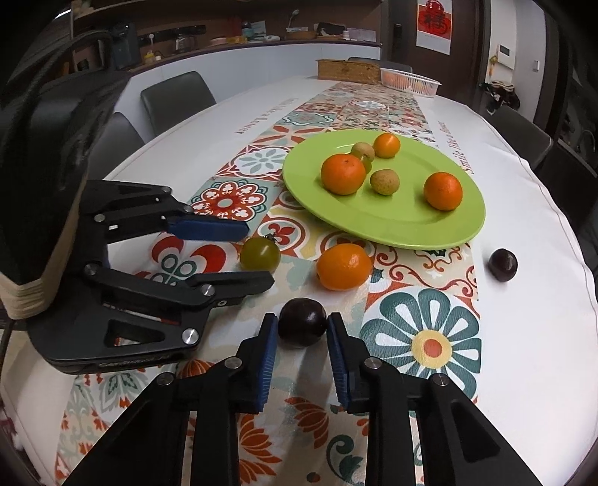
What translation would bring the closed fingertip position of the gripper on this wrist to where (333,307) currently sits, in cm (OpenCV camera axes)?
(1.9, -0.4, 1.6)

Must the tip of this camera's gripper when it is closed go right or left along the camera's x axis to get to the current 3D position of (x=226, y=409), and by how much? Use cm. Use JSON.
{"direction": "left", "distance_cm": 2.4}

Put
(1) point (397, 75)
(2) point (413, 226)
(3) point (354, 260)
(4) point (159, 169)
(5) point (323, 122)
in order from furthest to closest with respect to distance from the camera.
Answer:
(1) point (397, 75)
(5) point (323, 122)
(4) point (159, 169)
(2) point (413, 226)
(3) point (354, 260)

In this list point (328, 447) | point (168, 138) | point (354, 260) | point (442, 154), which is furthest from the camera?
point (168, 138)

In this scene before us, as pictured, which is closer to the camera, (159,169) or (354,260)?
(354,260)

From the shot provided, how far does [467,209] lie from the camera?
180 millimetres

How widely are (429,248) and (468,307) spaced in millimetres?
56

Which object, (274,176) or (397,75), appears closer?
(274,176)

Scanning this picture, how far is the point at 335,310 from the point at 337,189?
10.7 cm

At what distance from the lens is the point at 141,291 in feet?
0.270

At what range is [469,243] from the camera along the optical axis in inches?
6.89

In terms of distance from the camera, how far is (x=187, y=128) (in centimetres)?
41.5

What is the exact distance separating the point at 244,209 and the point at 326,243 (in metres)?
0.087

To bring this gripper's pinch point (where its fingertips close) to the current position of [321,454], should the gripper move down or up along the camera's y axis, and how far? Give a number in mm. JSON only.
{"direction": "down", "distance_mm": 69}

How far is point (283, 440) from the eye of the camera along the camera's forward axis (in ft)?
0.312

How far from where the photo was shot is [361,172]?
0.626ft

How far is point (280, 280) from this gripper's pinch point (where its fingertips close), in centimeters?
4.1

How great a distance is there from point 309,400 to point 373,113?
510 mm

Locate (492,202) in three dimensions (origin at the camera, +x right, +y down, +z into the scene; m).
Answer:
(0.245, -0.071, 0.217)

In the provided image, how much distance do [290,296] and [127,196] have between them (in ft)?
0.432

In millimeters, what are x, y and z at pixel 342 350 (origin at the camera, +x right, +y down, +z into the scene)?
(16, 38, 87)

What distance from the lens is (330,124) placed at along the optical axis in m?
0.351

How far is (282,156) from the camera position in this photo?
0.276 metres

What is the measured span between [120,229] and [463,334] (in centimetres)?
23.0

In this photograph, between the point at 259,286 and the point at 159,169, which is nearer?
the point at 259,286

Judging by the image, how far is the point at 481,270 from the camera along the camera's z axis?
0.512 ft

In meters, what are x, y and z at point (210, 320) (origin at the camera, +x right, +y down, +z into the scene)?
(-0.062, 0.042, 0.142)
